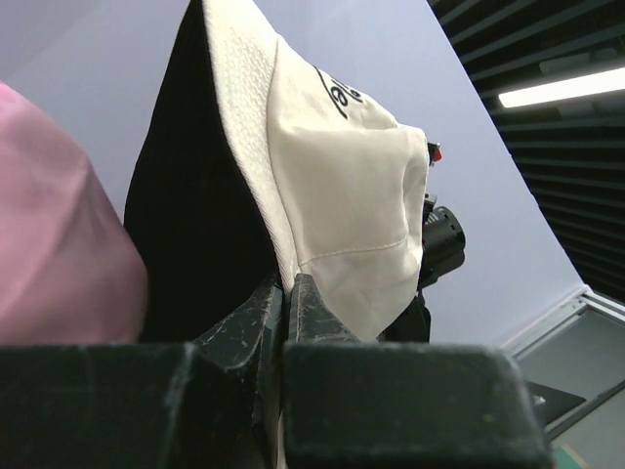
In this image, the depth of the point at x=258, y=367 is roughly 7.3 centimetres.
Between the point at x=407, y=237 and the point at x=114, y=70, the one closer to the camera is the point at x=407, y=237.
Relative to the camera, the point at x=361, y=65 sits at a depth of 70.7 centimetres.
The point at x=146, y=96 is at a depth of 68.6 centimetres.
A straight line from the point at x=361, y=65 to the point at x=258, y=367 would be 73.0 centimetres long.
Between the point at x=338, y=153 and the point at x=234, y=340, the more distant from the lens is the point at x=338, y=153.
